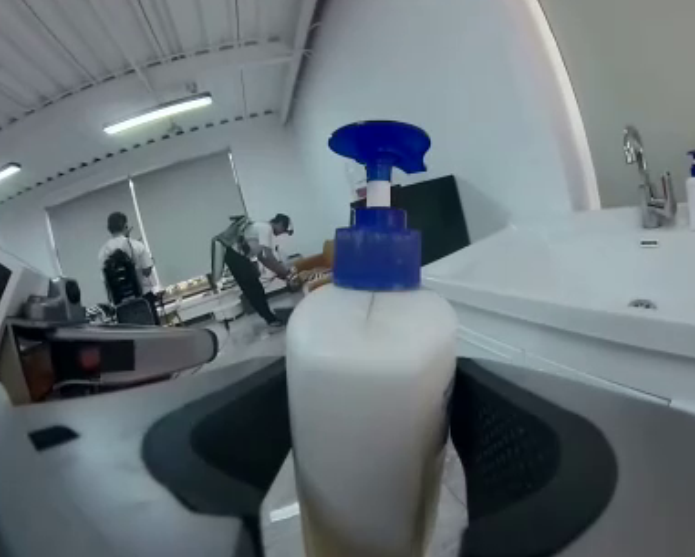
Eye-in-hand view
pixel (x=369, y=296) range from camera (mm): 83
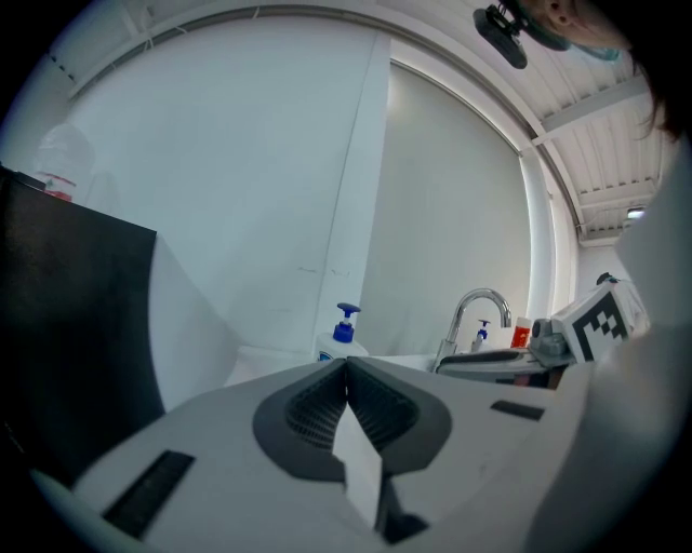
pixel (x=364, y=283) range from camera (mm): 551
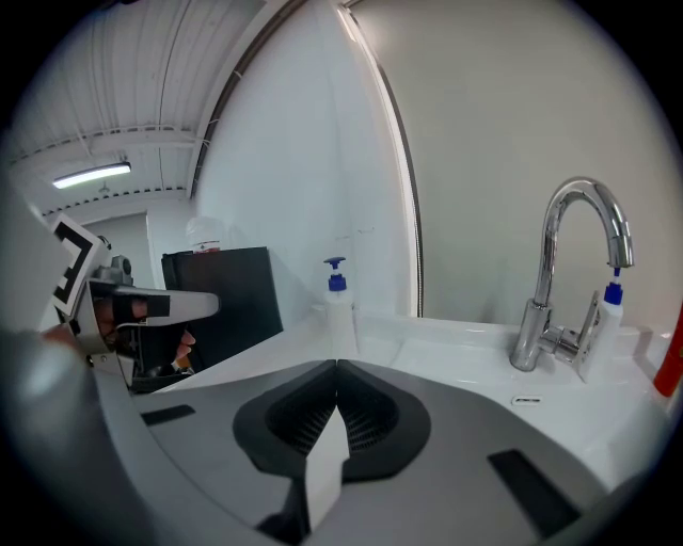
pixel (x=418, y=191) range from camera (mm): 406
